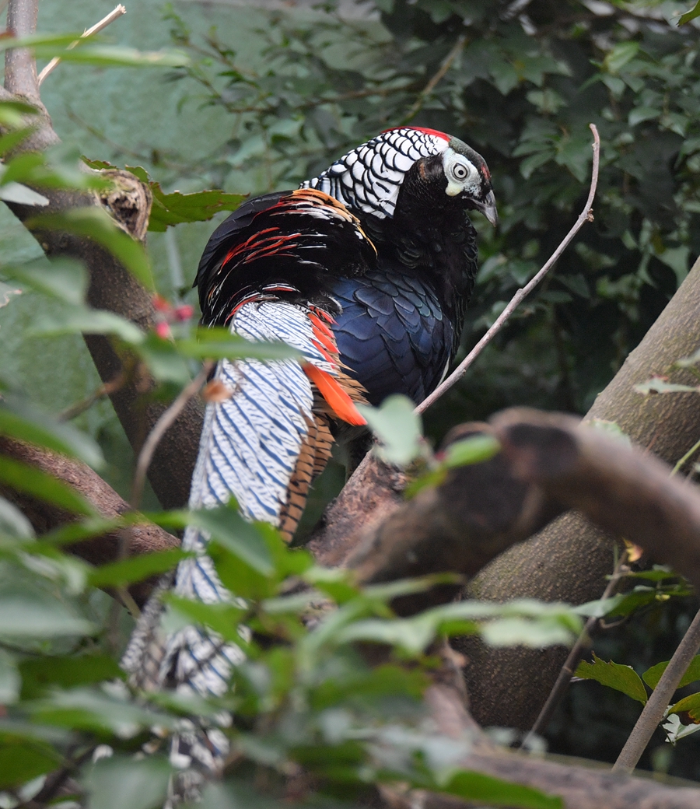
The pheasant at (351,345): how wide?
Approx. 17.1 centimetres.

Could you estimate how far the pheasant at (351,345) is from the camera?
Approx. 91.8 centimetres.

